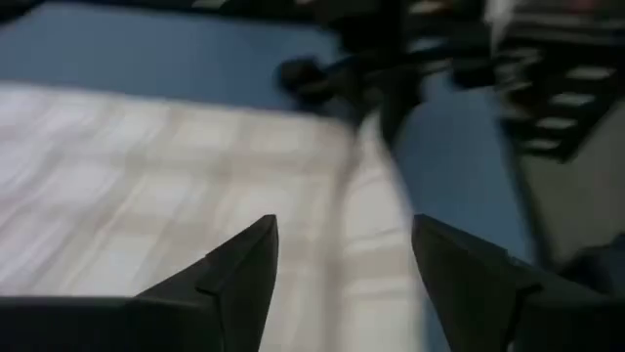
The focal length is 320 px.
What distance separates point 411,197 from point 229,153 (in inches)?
6.28

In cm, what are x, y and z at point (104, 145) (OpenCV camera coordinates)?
(-19.2, -3.1, 28.7)

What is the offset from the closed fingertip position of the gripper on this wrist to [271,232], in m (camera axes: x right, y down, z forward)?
(-0.023, -0.004, -0.017)

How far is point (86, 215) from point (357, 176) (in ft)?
0.679

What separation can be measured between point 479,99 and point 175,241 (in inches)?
13.40

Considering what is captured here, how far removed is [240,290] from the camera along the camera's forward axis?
0.069 meters

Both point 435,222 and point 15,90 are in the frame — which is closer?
point 435,222

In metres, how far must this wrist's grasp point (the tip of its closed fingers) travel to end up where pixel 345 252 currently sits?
0.110

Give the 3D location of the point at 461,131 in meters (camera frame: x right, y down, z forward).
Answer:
(0.145, -0.047, 0.313)

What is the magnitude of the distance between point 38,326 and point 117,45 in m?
0.514

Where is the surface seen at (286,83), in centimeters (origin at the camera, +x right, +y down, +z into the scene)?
(-2.9, -9.7, 32.2)

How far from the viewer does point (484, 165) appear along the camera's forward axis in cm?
27.8

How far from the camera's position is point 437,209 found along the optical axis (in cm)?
24.3

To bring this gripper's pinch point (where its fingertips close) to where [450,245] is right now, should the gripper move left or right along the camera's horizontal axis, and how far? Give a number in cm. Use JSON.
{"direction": "right", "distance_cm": 2.5}

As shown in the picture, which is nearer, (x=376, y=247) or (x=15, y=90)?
(x=376, y=247)

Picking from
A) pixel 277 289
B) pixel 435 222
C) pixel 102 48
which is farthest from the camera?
pixel 102 48

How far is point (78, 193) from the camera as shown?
243mm

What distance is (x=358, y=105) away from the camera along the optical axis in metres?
0.287

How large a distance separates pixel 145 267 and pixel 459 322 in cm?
18.8

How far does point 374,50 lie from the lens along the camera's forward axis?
0.877ft

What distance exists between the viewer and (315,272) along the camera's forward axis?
0.662 ft

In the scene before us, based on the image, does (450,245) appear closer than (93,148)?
Yes

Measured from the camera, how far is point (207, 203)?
23.8cm

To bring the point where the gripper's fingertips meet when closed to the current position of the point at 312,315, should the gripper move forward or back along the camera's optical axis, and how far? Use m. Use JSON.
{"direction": "forward", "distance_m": 0.072}

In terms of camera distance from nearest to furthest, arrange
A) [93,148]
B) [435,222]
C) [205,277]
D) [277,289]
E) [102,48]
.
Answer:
[205,277] → [435,222] → [277,289] → [93,148] → [102,48]

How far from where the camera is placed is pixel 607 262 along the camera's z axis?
0.163 m
